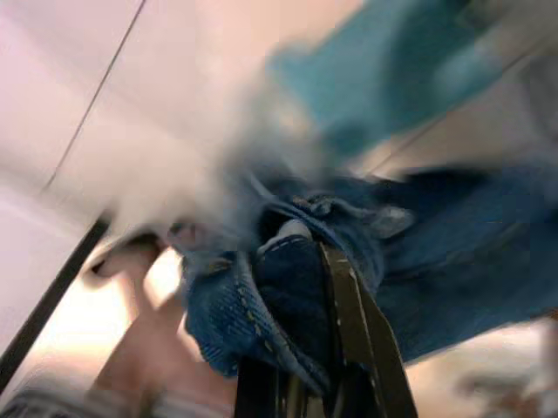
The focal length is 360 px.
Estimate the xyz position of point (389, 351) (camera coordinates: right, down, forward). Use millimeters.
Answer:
(21, 28, 68)

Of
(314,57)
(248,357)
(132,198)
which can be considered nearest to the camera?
(248,357)

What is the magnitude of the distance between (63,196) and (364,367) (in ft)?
3.168

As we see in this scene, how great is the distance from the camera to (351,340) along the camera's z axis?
0.229 feet

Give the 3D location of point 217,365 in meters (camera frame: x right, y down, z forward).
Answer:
(-0.013, 0.031, 0.069)

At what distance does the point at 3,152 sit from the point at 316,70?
29.08 inches

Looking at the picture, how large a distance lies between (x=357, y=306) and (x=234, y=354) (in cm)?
2.8

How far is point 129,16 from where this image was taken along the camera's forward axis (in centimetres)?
61.6

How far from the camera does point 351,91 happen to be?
681mm

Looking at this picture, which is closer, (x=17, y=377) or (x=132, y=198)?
(x=17, y=377)

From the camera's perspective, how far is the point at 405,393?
0.060m

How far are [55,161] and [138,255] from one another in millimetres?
306

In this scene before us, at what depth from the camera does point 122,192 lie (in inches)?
35.35

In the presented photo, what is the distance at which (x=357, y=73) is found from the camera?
0.659 meters

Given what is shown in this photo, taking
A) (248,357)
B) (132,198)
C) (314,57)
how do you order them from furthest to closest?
1. (132,198)
2. (314,57)
3. (248,357)

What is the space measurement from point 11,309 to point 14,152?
36.6 centimetres

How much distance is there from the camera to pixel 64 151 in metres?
0.835

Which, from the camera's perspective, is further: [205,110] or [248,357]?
[205,110]

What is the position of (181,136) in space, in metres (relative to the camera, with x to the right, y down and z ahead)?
(-0.218, -0.154, 0.768)

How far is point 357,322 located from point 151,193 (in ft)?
2.912

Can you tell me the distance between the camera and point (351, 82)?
67.0cm

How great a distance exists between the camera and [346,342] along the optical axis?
0.069 m
